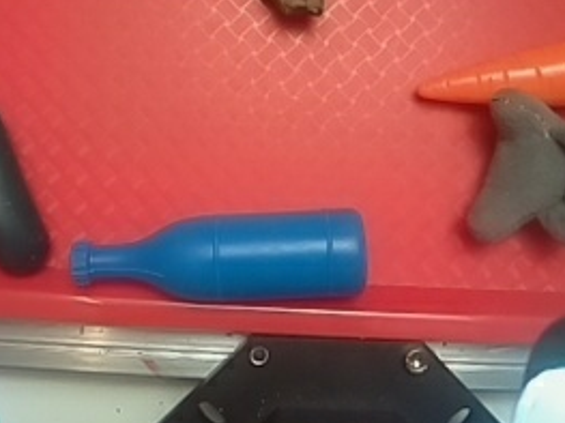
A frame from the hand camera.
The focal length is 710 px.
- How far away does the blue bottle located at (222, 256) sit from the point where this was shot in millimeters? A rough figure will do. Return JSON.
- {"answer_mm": 284}
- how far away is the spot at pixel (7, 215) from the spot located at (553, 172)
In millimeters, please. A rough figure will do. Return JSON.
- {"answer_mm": 222}
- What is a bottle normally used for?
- A bottle is normally used for storing and pouring liquids.
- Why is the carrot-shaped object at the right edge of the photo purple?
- The carrot-shaped object is orange, not purple.
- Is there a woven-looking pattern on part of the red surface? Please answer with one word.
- Yes
